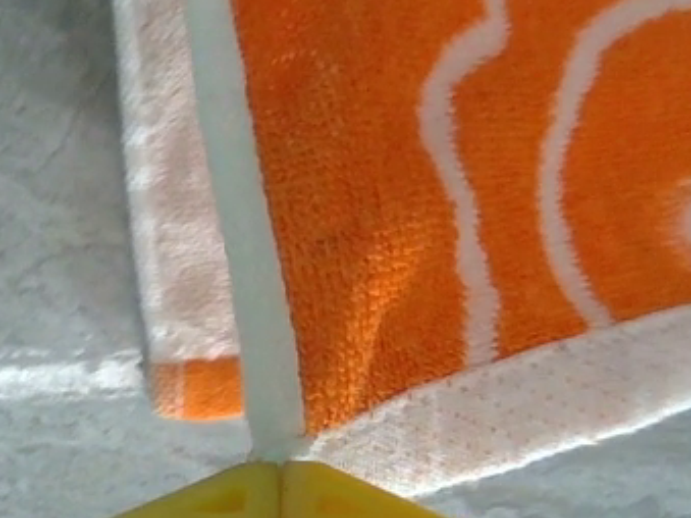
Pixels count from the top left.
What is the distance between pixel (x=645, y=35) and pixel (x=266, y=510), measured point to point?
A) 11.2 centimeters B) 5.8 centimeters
A
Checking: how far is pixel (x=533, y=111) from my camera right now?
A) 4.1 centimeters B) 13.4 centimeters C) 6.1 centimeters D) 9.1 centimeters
B
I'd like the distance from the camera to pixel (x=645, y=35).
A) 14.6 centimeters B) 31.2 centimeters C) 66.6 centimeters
A
